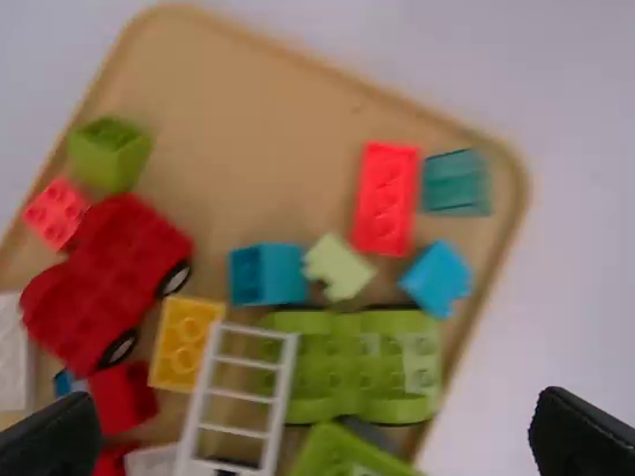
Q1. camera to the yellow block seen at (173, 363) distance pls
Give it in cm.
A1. 23.3 cm

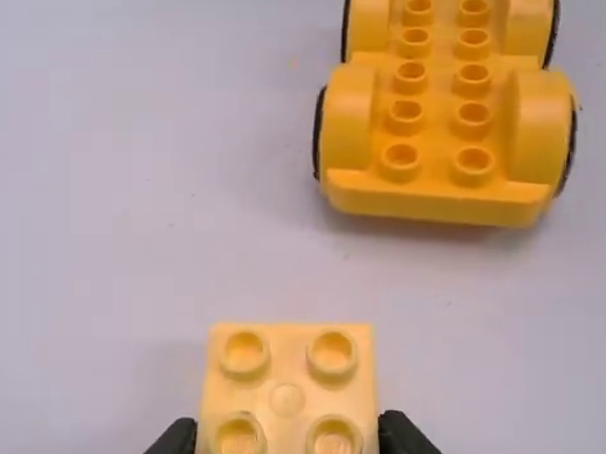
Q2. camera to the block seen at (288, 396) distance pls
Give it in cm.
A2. 8.9 cm

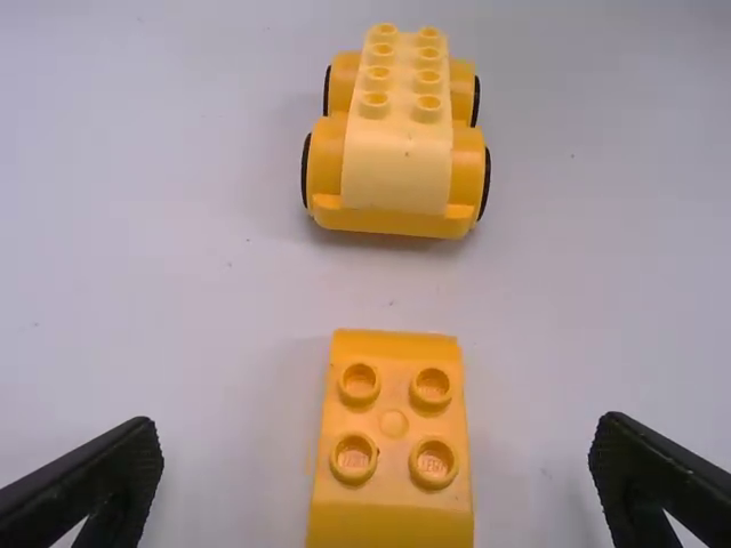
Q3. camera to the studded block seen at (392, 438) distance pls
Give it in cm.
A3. 9.2 cm

